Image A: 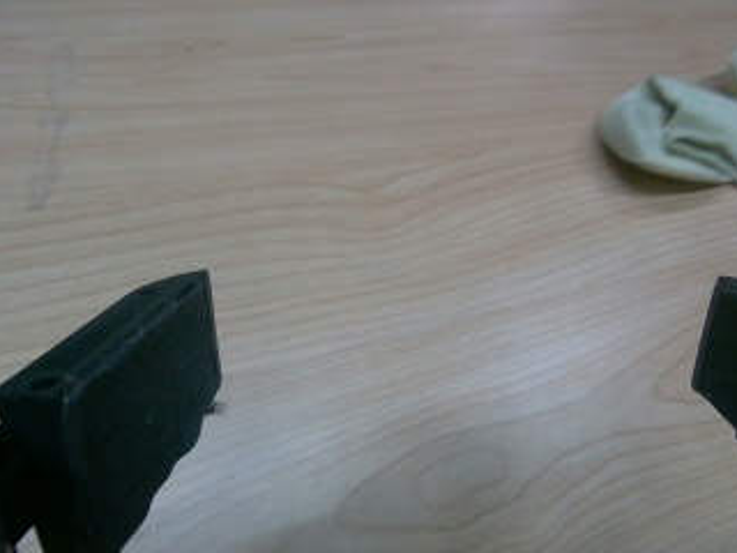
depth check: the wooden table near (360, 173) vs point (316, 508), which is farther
The wooden table near (360, 173).

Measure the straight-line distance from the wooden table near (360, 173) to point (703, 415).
6.0 in.

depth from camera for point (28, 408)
2.3 in.

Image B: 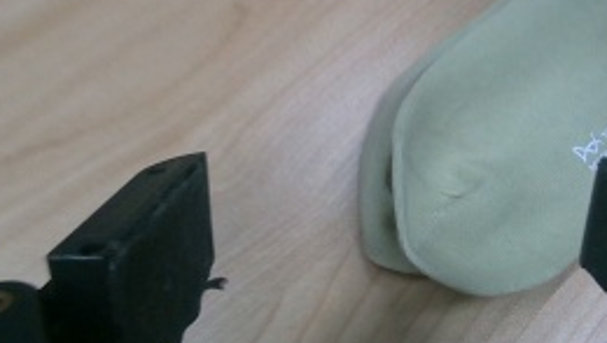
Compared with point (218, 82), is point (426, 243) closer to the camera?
Yep.

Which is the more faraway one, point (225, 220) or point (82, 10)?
Point (82, 10).

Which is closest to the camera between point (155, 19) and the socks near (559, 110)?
The socks near (559, 110).

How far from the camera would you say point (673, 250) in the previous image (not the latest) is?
7.4 in.

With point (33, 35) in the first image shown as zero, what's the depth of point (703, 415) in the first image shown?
-6.7 in.

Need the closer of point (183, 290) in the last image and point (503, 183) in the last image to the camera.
Point (183, 290) in the last image.

